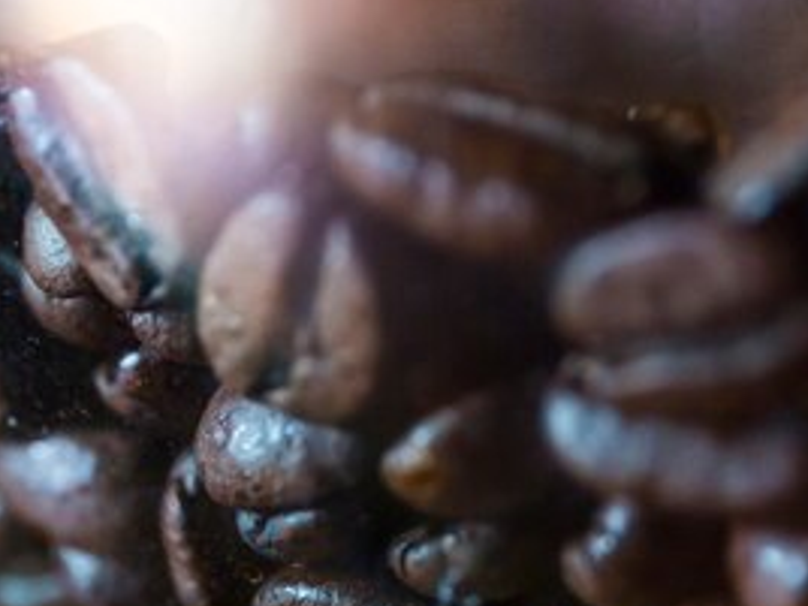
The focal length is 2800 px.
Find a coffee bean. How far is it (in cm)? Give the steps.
Position in the image: (486, 167)
Endpoints: (330, 143), (652, 188)
Apparent size = √((652 - 330)² + (188 - 143)²) = 325 px
Real size ≈ 1.3 cm
Distance = focal length · real size / apparent size = 2800 · 1.3 / 325 = 11.2 cm
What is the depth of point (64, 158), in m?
0.121
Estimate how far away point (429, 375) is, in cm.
11.2
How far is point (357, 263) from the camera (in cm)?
11.1
